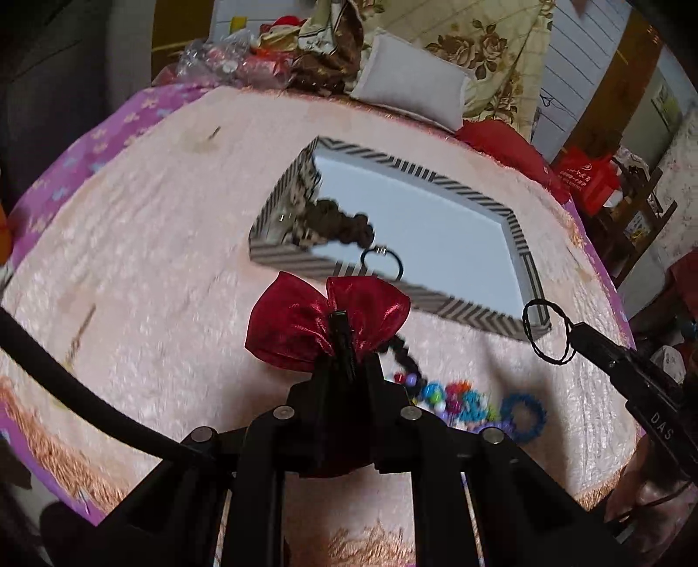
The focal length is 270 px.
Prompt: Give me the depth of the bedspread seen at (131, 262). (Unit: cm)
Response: roughly 20.0 cm

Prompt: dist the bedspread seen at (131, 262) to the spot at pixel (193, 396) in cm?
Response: roughly 15.3 cm

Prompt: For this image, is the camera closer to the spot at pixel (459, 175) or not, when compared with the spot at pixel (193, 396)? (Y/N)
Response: N

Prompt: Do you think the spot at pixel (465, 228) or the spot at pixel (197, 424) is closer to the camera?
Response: the spot at pixel (197, 424)

